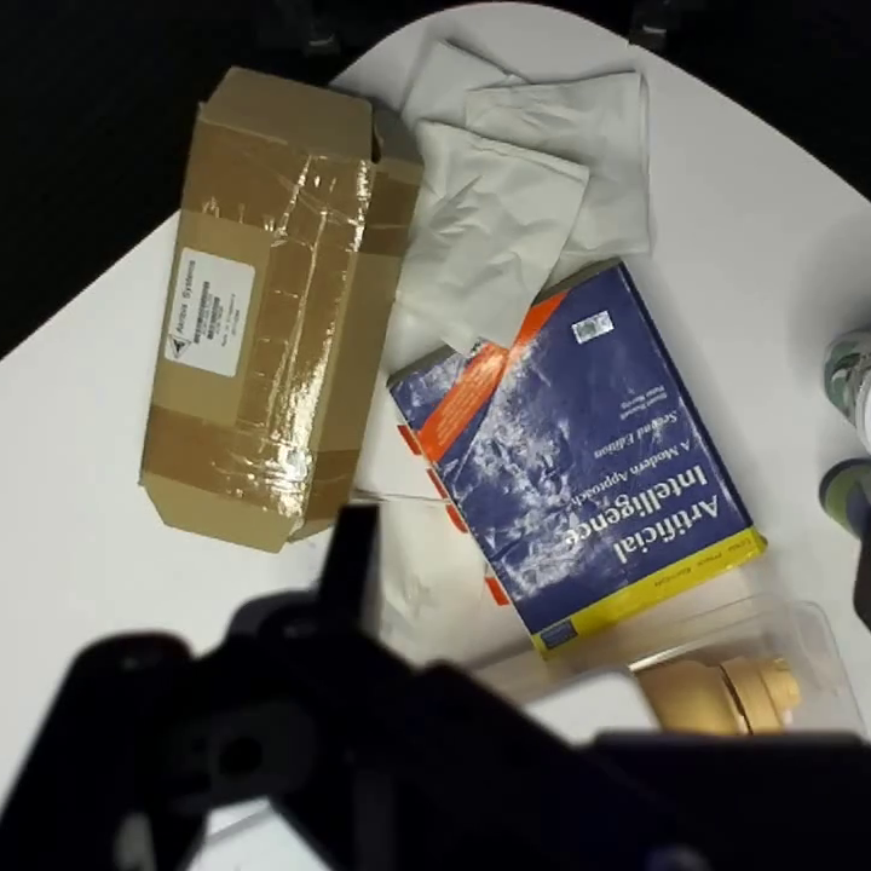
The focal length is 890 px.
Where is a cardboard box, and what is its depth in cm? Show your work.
Location: (306, 165)
Opposite edges: (226, 538), (320, 90)
Size in the image = sqrt((320 - 226)^2 + (538 - 90)^2) = 458 px
Real size ≈ 31.3 cm
Depth = focal length * real size / size in the image = 890 * 31.3 / 458 = 60.8 cm
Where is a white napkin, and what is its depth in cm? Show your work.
Location: (500, 195)
Opposite edges: (447, 341), (505, 144)
Size in the image = sqrt((505 - 447)^2 + (341 - 144)^2) = 205 px
Real size ≈ 13.6 cm
Depth = focal length * real size / size in the image = 890 * 13.6 / 205 = 59.0 cm
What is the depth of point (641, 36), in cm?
57.4
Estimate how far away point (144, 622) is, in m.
0.711
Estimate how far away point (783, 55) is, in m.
1.328
